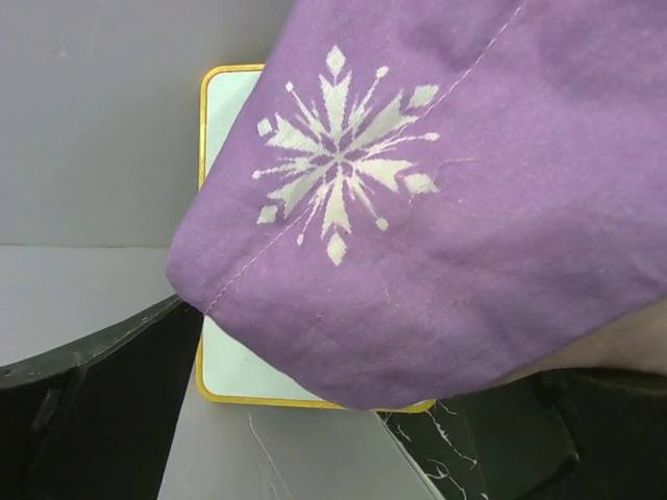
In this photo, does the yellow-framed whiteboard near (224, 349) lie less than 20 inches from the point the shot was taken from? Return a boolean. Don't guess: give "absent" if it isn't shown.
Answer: True
